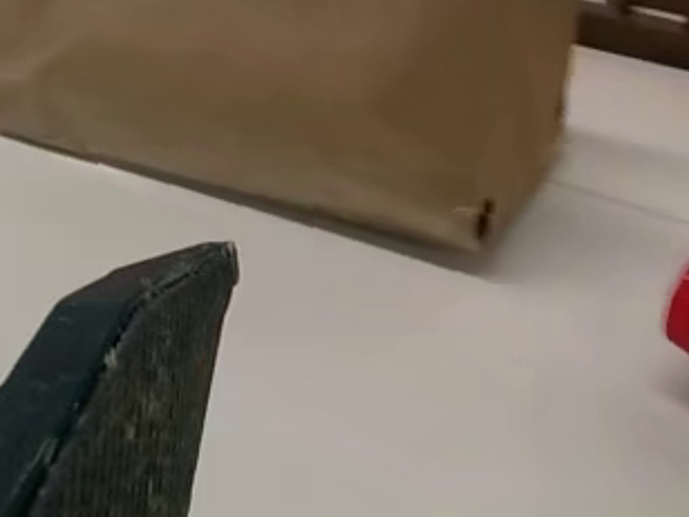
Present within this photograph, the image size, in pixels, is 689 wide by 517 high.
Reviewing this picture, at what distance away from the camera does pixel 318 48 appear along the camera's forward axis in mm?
266

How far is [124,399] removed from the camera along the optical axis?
7.4 centimetres

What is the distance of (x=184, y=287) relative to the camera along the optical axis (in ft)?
0.295

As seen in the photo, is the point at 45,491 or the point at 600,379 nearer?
the point at 45,491

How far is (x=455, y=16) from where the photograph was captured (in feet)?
0.806

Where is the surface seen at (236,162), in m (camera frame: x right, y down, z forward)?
(-0.035, -0.032, 0.297)

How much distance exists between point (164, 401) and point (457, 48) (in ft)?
0.615

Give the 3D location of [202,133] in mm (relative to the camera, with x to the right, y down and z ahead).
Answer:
(-47, -42, 298)

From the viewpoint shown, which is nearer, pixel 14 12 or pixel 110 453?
pixel 110 453

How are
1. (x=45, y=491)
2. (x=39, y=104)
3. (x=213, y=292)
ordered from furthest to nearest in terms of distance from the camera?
1. (x=39, y=104)
2. (x=213, y=292)
3. (x=45, y=491)

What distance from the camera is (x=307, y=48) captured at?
0.878 ft

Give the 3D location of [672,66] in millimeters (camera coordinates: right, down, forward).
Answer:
(167, -98, 430)

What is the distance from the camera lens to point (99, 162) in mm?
324

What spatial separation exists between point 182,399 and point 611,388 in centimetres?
16.3

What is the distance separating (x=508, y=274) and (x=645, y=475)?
0.271 ft

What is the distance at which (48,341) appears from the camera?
7.6 cm

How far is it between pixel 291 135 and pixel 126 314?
20.9 cm

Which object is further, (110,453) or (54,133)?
(54,133)

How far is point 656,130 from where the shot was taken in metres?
0.363

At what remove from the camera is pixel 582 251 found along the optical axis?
0.278 m

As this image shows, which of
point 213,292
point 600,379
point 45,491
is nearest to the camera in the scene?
point 45,491

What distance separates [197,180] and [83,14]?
0.066m

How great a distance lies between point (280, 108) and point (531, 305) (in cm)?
9.9
